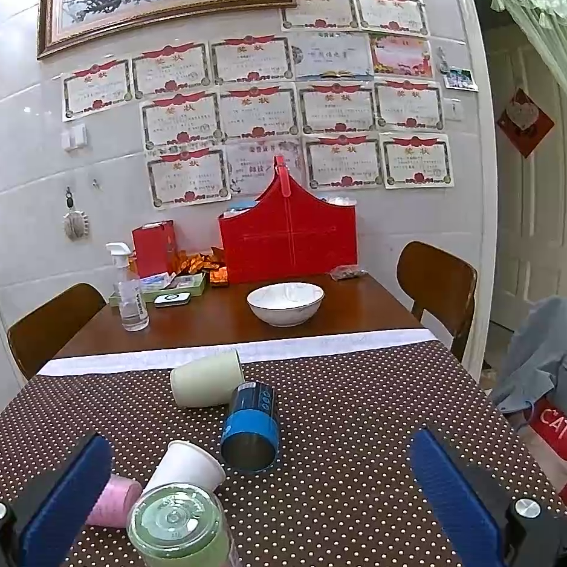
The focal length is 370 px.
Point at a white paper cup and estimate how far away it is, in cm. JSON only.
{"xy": [210, 381], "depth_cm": 52.8}
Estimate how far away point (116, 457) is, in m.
0.465
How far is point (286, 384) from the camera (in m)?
0.596
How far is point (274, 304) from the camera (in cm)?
86.6
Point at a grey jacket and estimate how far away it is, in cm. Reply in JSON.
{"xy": [555, 359], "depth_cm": 53.3}
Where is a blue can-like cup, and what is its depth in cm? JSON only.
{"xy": [250, 435], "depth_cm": 40.6}
